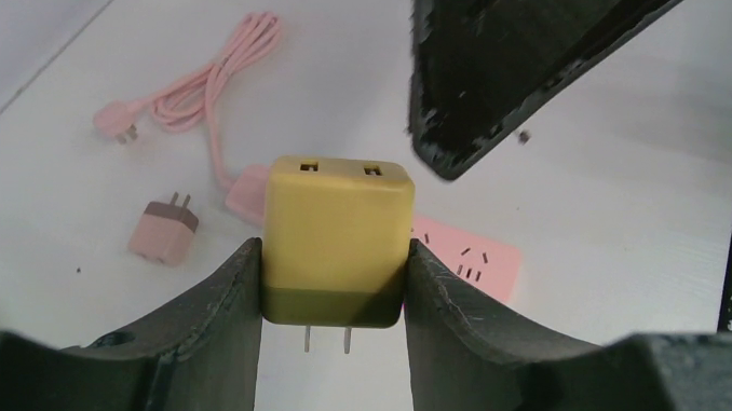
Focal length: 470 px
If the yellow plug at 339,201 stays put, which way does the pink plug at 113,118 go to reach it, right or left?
Right

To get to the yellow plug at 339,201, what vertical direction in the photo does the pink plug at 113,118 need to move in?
Down

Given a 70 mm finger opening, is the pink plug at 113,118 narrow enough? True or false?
True

